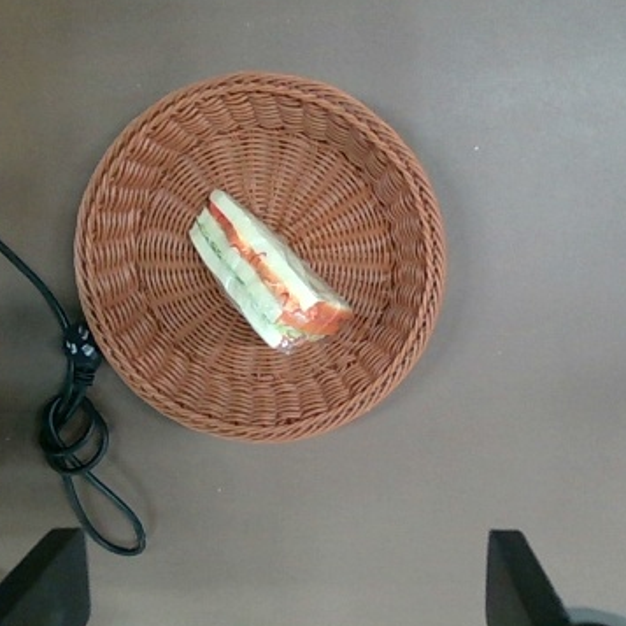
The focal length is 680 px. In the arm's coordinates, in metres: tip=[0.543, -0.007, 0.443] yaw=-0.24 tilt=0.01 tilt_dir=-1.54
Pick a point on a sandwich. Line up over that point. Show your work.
Sandwich: at (270, 269)
Going straight down, the gripper lands at: (322, 313)
Offset right in the picture: about -0.037 m
Offset up in the picture: about 0.032 m
Picture right, in the arm's axes = (cos(yaw), sin(yaw)) = (cos(-0.24), sin(-0.24)) = (0.971, -0.238)
Picture up, in the arm's axes = (-sin(yaw), cos(yaw)) = (0.238, 0.971)
Move = offset right * picture right + offset up * picture up = -0.037 * (0.971, -0.238) + 0.032 * (0.238, 0.971) = (-0.028, 0.040) m
Target = tip + move = (0.543, -0.007) + (-0.028, 0.040) = (0.515, 0.033) m
Distance to move = sqrt((-0.028)^2 + 0.040^2) = 0.049 m
Lined up before moving (within 0.02 m)? 0.049 >= 0.02, so no
